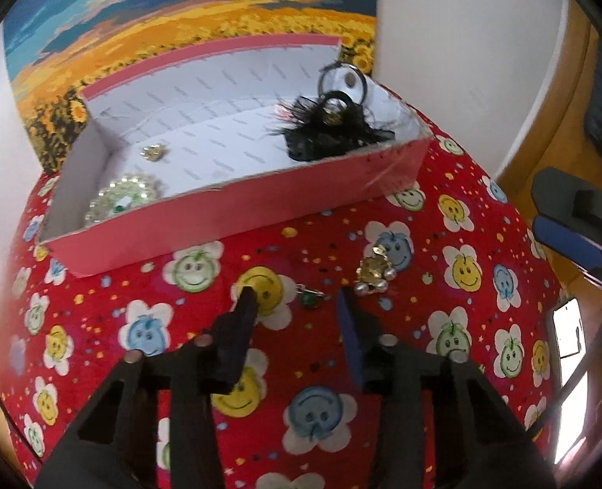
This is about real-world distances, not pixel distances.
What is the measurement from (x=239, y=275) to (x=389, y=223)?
103 millimetres

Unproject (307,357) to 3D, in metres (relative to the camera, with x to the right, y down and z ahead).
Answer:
(0.004, 0.057, 0.112)

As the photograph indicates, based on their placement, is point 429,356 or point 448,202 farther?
point 448,202

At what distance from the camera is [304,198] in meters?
0.14

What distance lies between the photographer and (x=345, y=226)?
0.16 meters

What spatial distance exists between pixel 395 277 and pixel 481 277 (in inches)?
2.85

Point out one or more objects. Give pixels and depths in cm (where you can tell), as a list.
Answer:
- gold pearl brooch (373, 275): 13.7 cm
- dark bangle (343, 80)
- pink open box (234, 219): 13.2 cm
- green-stone ring (310, 298)
- red flowered cloth (337, 397): 10.1 cm
- black feathered hairpiece (330, 133): 15.3 cm

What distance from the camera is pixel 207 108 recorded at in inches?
8.44

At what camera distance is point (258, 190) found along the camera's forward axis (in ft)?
0.39

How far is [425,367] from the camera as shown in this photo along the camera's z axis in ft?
0.22

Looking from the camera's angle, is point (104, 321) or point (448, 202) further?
point (448, 202)

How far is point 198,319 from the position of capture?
0.390 ft

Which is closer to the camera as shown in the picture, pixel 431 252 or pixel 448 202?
pixel 431 252

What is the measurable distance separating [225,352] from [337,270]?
83 mm

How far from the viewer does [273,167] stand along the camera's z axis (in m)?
0.18

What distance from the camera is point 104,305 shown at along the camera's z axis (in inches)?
4.54

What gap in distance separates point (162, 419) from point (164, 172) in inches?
7.18

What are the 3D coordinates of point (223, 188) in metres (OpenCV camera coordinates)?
(-0.036, -0.026, 0.106)
